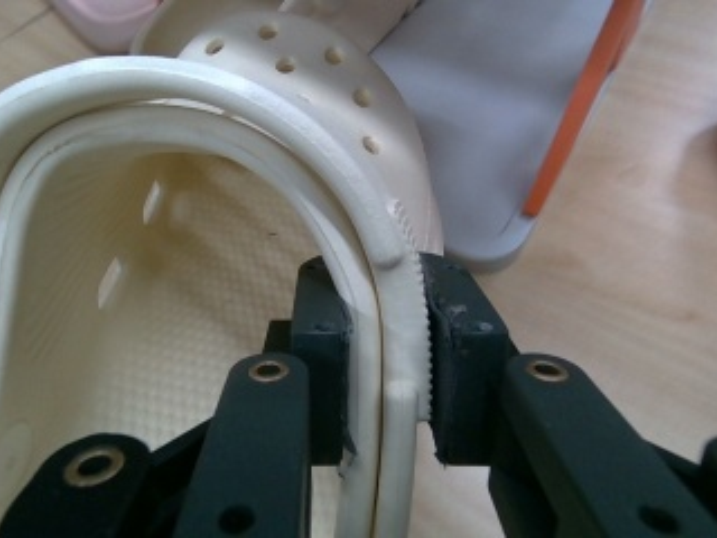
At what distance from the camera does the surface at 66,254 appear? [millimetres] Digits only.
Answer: 105
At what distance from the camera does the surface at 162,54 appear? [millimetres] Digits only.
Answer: 241
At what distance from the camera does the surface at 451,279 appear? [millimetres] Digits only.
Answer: 94
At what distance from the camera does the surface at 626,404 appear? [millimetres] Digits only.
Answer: 187
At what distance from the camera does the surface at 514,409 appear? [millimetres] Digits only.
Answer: 69
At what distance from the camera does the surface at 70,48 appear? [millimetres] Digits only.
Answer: 347
